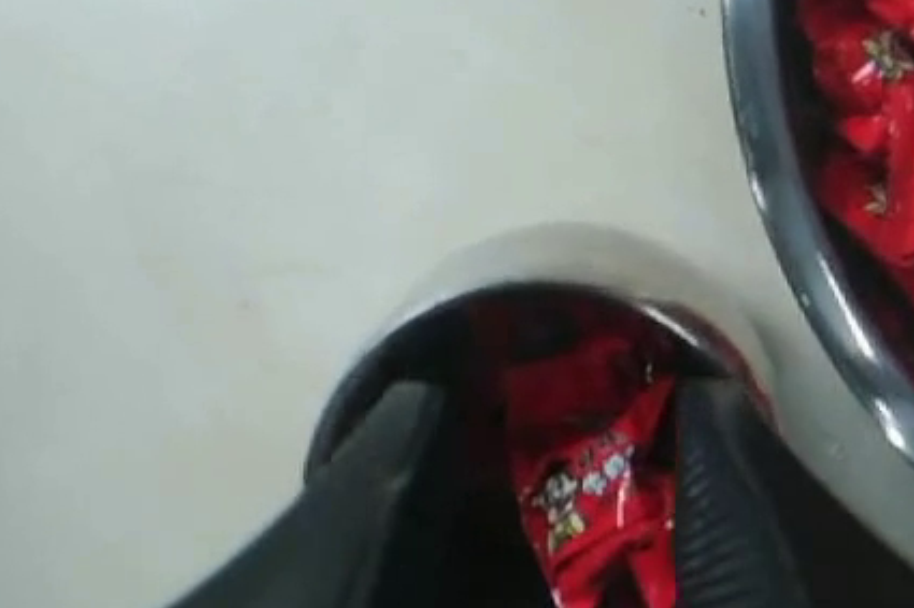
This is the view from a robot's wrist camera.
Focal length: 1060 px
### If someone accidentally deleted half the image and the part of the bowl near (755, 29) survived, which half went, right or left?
left

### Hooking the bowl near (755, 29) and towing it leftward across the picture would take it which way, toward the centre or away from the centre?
toward the centre

